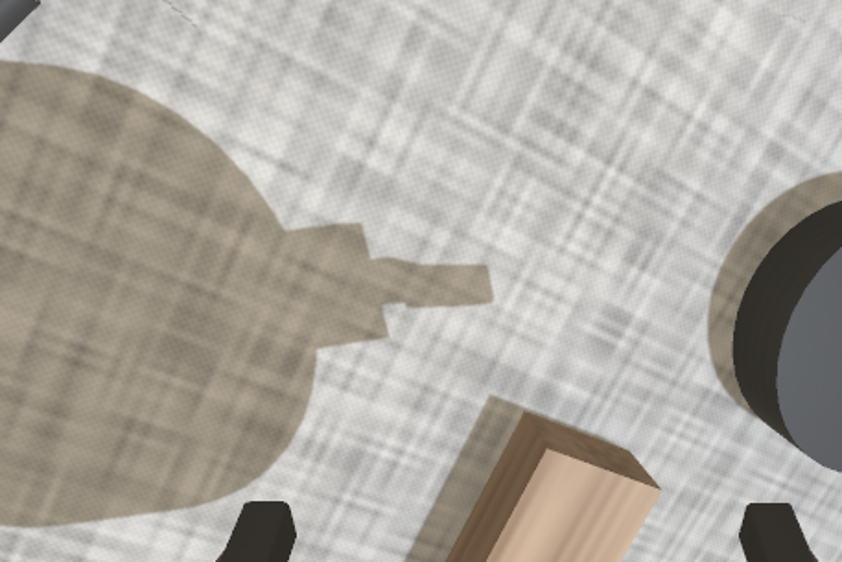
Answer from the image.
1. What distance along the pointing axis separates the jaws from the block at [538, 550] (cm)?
3.2 centimetres forward.
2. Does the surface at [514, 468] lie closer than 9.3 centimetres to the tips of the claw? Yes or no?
yes
